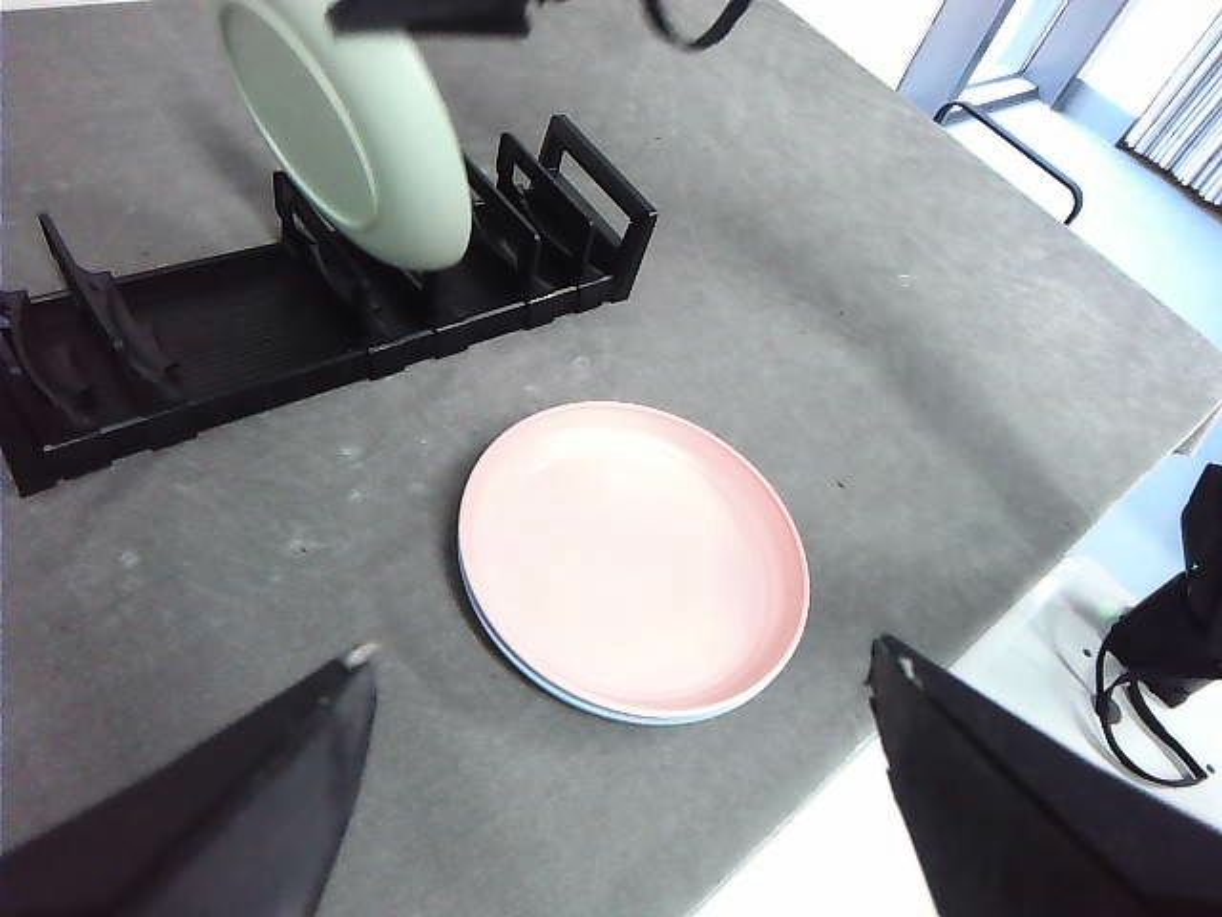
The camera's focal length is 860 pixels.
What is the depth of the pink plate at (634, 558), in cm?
47.6
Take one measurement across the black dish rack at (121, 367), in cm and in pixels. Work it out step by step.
Real size ~ 13.3 cm
Edges: (277, 174), (345, 383)
Size in pixels = sqrt((345 - 277)**2 + (383 - 174)**2) = 220 px
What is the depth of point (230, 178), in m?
0.616
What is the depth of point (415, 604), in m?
0.457
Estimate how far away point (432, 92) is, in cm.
39.3
